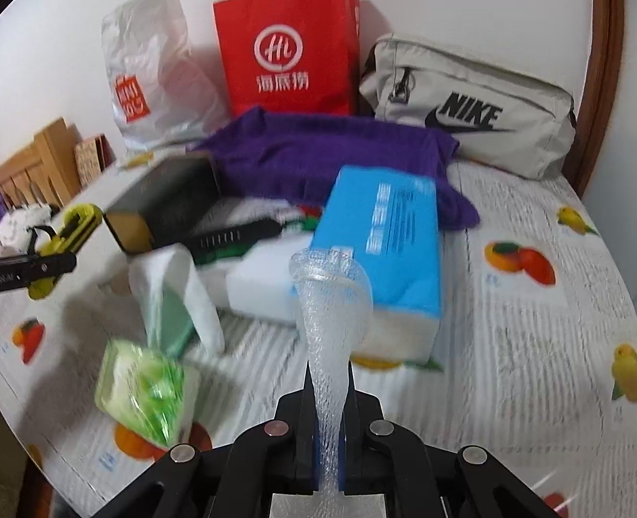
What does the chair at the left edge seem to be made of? Light brown wood
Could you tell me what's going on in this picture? A black gripper holds something clear and bubbly-looking over a table with a patterned cloth, where bags, a purple cloth, a blue and white pack and other small items are spread out.
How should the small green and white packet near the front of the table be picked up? Grip it gently by its sides so the soft wrapping doesn't get crushed or torn.
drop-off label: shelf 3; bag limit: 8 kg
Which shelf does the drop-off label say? The drop-off label says shelf 3.
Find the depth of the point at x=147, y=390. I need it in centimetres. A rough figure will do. 15 centimetres.
